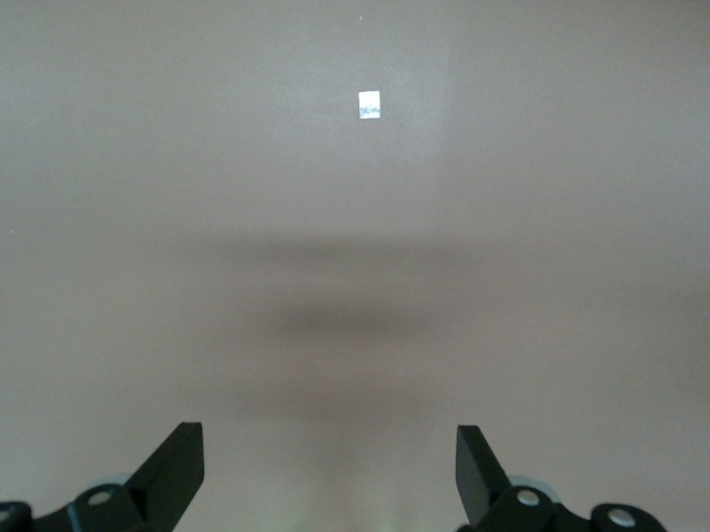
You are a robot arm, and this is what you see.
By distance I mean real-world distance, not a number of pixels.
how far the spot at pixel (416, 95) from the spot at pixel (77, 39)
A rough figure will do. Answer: I get 40 cm.
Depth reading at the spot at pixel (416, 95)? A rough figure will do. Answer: Approximately 50 cm.
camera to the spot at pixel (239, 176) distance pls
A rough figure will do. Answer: Depth: 53 cm.
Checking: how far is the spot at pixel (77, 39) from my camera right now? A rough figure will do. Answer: 49 cm from the camera.
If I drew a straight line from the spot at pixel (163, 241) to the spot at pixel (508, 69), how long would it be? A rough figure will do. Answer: ~47 cm
